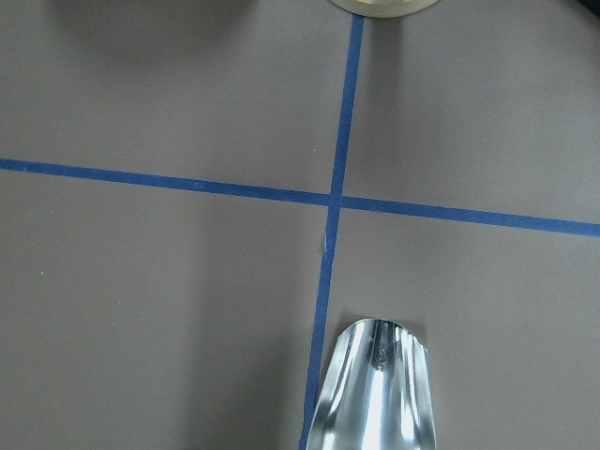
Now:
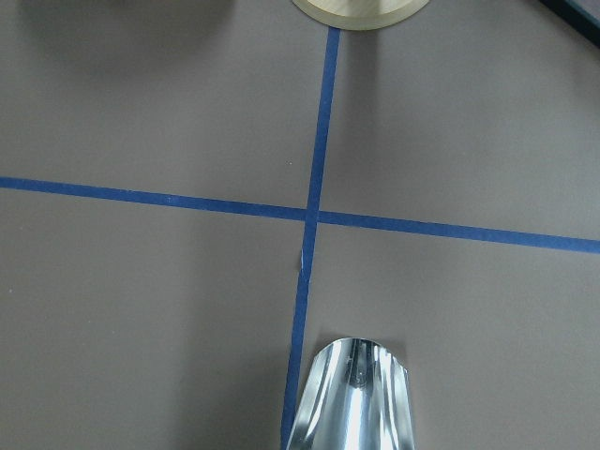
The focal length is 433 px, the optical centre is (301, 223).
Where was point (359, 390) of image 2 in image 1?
[380, 368]
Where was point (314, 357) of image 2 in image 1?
[337, 337]
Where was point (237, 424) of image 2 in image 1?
[262, 400]
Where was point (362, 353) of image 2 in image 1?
[384, 333]
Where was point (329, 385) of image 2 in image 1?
[352, 364]
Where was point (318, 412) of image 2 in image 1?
[341, 389]
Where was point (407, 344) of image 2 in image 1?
[427, 325]
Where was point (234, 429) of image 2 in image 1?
[260, 405]
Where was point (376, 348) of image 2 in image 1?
[397, 328]
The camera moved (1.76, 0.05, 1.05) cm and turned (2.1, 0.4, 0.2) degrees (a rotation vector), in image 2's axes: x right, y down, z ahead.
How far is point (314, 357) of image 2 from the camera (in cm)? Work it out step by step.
Match in image 1: (337, 337)
Lens distortion: small
With the camera's turn undone = (337, 337) rotated by (-2.1, -0.4, -0.2) degrees = (335, 354)
Shift in x = 335 − 314 = 21 px
Pixels from centre = 335 − 301 = 34 px
Depth = (focal length × move right − pixels from centre × move ahead) ÷ shift = (433 × 1.76 − 34 × 1.05) ÷ 21 = (762.08 − 35.7) ÷ 21 = 726.38 ÷ 21 = 34.6 cm
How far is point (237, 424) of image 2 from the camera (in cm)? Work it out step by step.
Match in image 1: (262, 400)
Lens distortion: small
With the camera's turn undone = (262, 400) rotated by (-2.1, -0.4, -0.2) degrees = (259, 419)
Shift in x = 259 − 237 = 22 px
Pixels from centre = 259 − 301 = -42 px
Depth = (focal length × move right − pixels from centre × move ahead) ÷ shift = (433 × 1.76 − (-42) × 1.05) ÷ 22 = (762.08 − (-44.1)) ÷ 22 = 806.18 ÷ 22 = 36.6 cm
